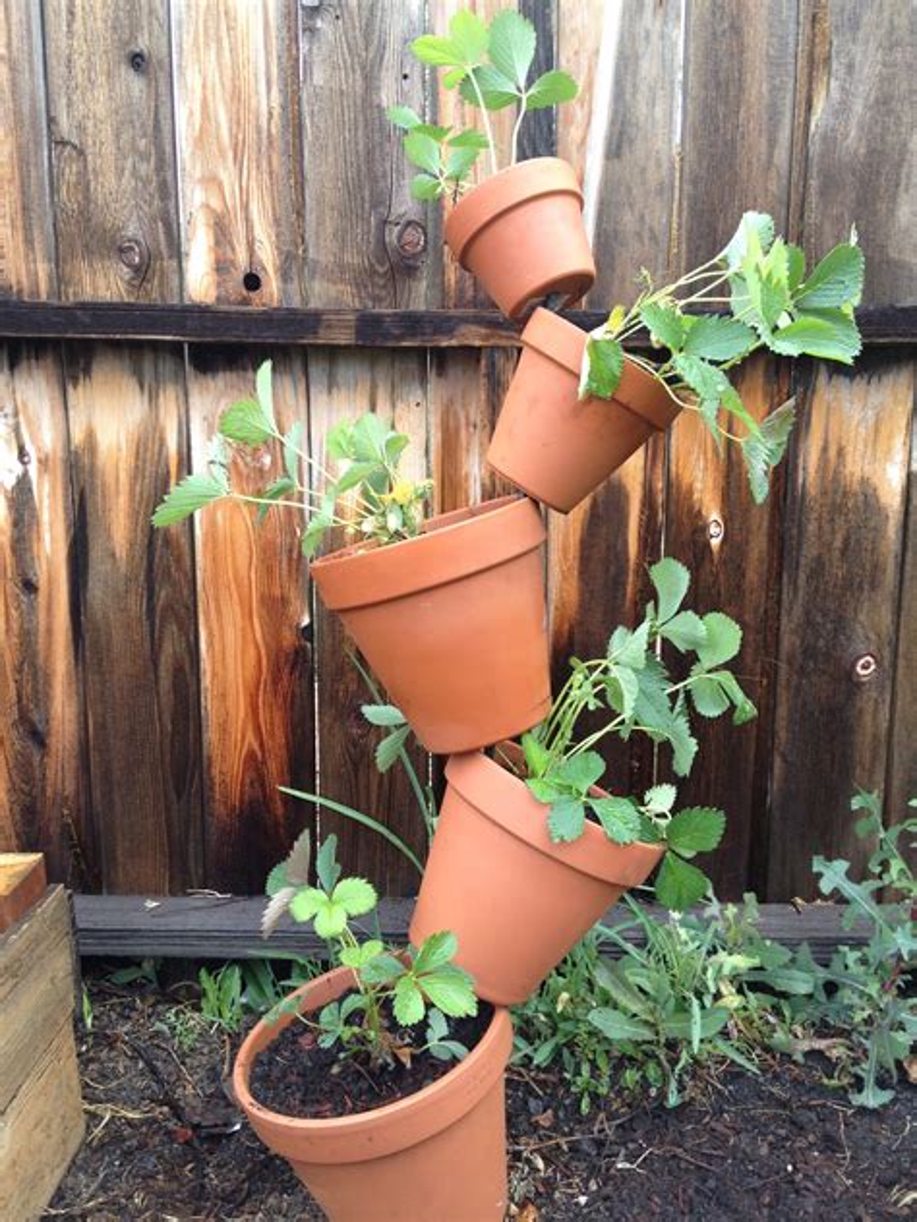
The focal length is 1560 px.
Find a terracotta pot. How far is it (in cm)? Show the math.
Position in the image: (453, 621)
Edge pixels: (424, 528), (494, 741)
Span in pixels = sqrt((494 - 424)**2 + (741 - 528)**2) = 224 px
Physical span ~ 18.4 cm
Depth = focal length * physical span / span in pixels = 1560 * 18.4 / 224 = 128.1 cm
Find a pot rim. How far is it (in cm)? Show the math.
Position in the image: (382, 1118)
Edge pixels: (236, 1099), (502, 1074)
Span in pixels = sqrt((502 - 236)**2 + (1099 - 1074)**2) = 267 px
Physical span ~ 21.1 cm
Depth = focal length * physical span / span in pixels = 1560 * 21.1 / 267 = 123.3 cm
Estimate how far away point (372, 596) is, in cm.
126.6
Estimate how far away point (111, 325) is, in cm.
158.9
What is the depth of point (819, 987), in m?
1.612
